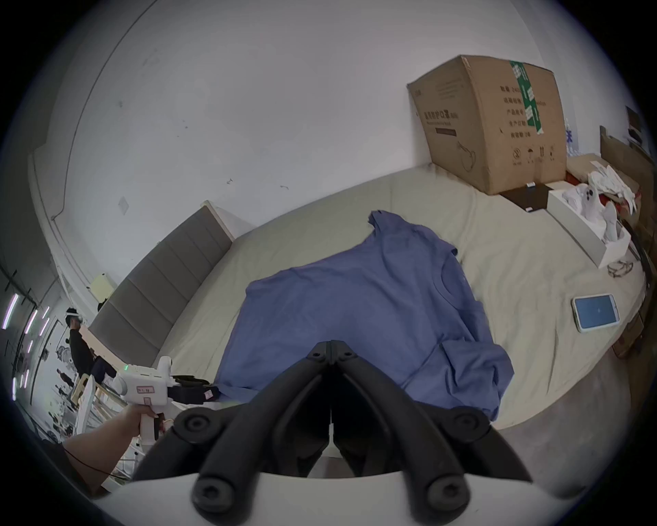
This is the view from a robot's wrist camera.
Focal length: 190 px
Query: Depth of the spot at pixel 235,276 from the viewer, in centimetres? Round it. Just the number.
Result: 84
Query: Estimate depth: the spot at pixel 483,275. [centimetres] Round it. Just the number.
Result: 32
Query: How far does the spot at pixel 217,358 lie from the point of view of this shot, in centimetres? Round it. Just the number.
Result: 46
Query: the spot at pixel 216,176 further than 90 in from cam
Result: nope
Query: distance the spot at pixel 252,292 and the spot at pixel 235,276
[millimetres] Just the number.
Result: 254
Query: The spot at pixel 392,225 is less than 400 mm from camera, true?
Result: nope
